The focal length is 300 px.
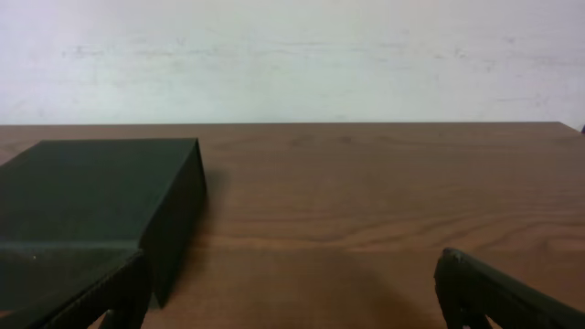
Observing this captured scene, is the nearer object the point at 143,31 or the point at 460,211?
the point at 460,211

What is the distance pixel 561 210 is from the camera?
373mm

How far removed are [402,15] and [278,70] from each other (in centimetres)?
24.2

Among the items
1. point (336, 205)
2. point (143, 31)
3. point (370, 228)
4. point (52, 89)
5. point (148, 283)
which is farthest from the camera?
point (52, 89)

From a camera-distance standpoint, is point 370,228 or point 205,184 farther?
point 205,184

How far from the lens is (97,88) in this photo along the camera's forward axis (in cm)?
60.0

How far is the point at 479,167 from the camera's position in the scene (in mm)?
463

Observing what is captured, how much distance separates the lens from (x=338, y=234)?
0.340 m

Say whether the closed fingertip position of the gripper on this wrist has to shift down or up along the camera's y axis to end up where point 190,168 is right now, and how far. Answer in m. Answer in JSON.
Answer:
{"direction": "up", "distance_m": 0.028}

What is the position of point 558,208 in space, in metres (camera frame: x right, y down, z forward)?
(0.345, 0.059, 0.376)

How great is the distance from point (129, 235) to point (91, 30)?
500 millimetres

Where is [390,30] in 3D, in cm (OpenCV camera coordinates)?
(18.2, -23.9, 53.3)

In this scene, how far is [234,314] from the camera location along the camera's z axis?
25.8 centimetres

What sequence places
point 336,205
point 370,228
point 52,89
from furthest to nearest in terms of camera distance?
point 52,89
point 336,205
point 370,228

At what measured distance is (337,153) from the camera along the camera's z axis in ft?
1.665

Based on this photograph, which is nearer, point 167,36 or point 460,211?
point 460,211

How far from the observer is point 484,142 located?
53.8cm

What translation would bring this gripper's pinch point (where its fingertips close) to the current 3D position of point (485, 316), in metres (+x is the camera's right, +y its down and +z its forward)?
(0.048, 0.003, -0.023)

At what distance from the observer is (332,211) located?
37.6 centimetres

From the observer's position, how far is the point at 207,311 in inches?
10.25

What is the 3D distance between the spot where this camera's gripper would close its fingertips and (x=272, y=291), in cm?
20.3

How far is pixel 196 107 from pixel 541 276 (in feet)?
1.949

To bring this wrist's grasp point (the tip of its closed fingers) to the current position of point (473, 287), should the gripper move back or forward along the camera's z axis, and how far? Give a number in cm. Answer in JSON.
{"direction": "back", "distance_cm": 2.1}

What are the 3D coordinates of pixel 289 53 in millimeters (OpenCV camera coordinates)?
(-1, -206, 556)

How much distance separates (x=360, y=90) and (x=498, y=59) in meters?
0.260

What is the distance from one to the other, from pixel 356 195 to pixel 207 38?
0.394 meters

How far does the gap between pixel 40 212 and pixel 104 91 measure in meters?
0.430
